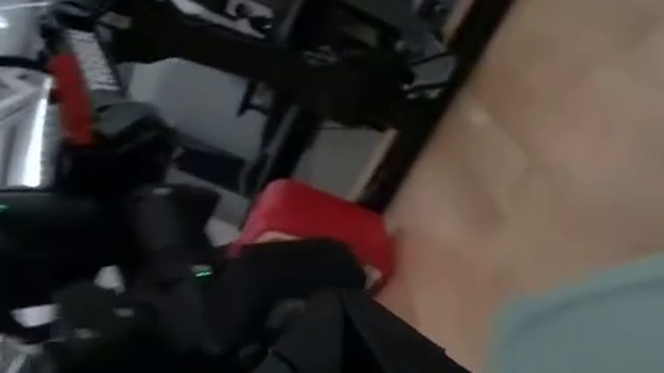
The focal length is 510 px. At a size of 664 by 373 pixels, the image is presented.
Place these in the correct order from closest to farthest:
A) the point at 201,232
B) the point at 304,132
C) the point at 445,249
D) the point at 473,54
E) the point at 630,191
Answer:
the point at 201,232, the point at 630,191, the point at 445,249, the point at 473,54, the point at 304,132

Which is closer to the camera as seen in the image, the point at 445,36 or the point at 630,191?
the point at 630,191

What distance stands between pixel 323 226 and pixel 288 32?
0.508m

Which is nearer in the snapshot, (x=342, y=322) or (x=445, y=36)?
(x=342, y=322)

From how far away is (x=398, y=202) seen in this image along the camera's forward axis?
0.649 metres

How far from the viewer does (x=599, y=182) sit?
1.118ft

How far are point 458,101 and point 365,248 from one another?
0.664ft

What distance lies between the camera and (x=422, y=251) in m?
0.532

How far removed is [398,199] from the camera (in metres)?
0.654

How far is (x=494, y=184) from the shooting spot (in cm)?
45.8

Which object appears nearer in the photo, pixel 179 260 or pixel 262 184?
pixel 179 260

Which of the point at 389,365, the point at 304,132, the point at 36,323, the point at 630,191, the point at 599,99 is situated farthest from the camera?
the point at 304,132

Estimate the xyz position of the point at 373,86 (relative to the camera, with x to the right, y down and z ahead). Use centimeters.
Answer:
(4.8, -11.6, 61.5)

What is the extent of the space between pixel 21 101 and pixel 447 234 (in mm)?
3869

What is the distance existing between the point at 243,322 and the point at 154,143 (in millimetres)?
159

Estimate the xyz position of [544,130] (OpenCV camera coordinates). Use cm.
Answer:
(16.9, -4.4, 42.4)

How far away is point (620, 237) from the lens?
305 millimetres

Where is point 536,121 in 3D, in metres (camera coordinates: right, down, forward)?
(0.168, -0.053, 0.439)

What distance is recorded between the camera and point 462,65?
614 millimetres

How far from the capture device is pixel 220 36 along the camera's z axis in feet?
1.765

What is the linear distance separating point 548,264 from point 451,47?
0.364 metres

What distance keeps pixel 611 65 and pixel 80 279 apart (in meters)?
0.376

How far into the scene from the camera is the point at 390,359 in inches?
2.85
